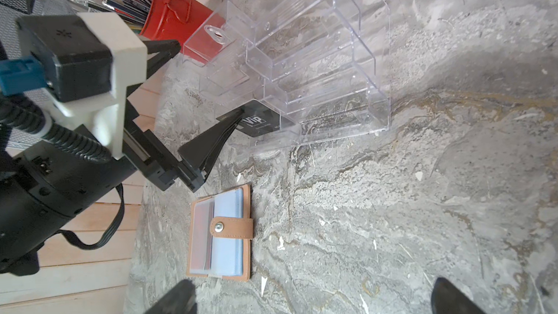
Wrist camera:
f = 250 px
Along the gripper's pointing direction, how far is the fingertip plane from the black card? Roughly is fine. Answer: About 21 centimeters
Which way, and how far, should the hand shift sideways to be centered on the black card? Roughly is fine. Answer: Left by 7 centimeters
